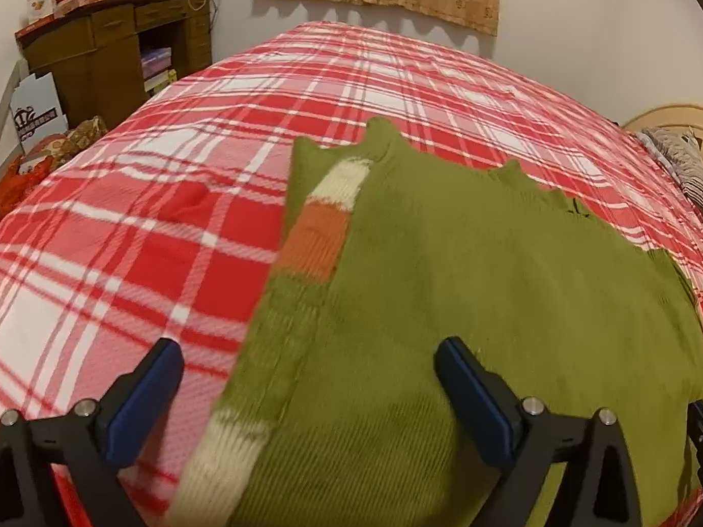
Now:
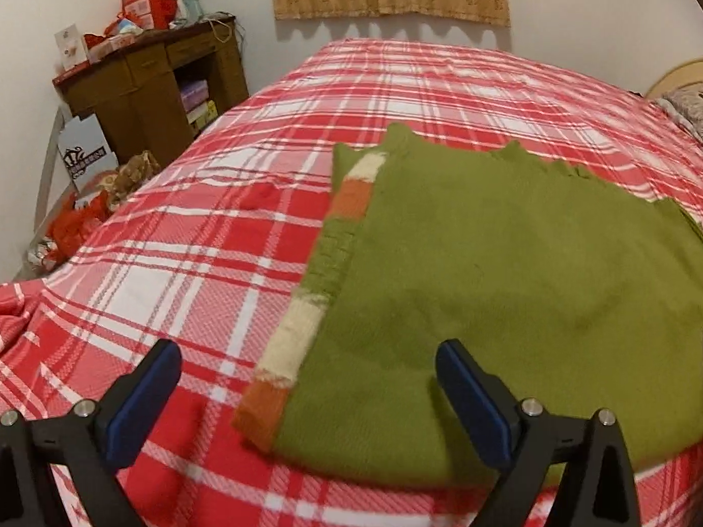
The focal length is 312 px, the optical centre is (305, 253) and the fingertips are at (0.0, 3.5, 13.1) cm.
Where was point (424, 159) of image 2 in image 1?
[415, 176]
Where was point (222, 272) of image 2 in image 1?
[122, 321]
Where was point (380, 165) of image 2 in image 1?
[360, 180]
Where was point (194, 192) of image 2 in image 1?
[108, 184]
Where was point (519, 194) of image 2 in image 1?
[520, 228]
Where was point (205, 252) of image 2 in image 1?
[104, 283]
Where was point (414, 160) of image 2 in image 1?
[404, 177]
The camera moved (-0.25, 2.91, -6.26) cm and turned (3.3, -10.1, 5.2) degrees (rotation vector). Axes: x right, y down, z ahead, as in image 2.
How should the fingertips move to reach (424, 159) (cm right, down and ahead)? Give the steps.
In image 1: (415, 176)
Lens distortion: too large to triangulate
Estimated depth: about 21.9 cm
Right of the camera: about 9.1 cm
Down from the camera: about -7.1 cm
Offset = (right, down, depth) - fingertips = (9.1, -7.1, 21.9) - (0.0, 3.5, 13.1) = (9.1, -10.6, 8.8) cm
Between the fingers? no
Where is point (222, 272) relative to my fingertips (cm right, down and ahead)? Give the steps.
In image 1: (122, 321)
Lens distortion: too large to triangulate
Estimated depth: about 18.4 cm
Right of the camera: about -5.1 cm
Down from the camera: about 1.2 cm
Offset = (right, down, depth) - fingertips = (-5.1, 1.2, 18.4) - (0.0, 3.5, 13.1) = (-5.1, -2.3, 5.3) cm
Between the fingers? no
